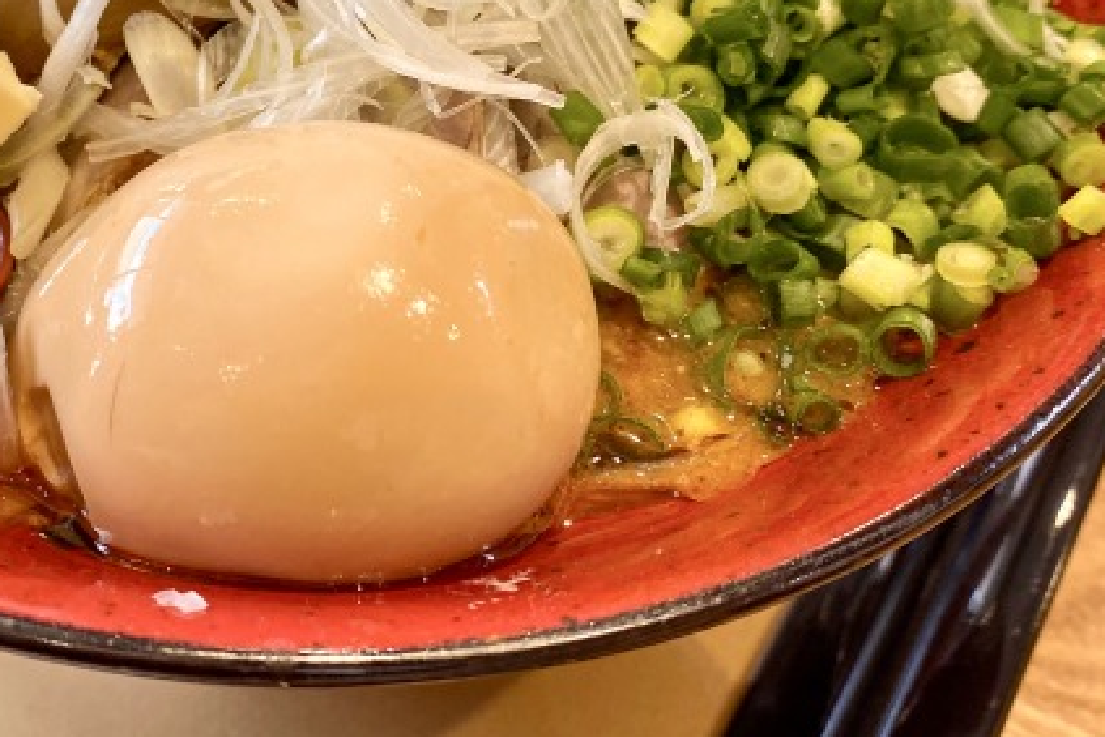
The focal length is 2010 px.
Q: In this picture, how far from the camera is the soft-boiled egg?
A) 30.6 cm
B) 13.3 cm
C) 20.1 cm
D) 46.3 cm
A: C
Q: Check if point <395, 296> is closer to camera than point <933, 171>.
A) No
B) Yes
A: B
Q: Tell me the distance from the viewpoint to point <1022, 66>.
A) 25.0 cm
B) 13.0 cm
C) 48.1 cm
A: A
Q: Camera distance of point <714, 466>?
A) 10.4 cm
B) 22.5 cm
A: B
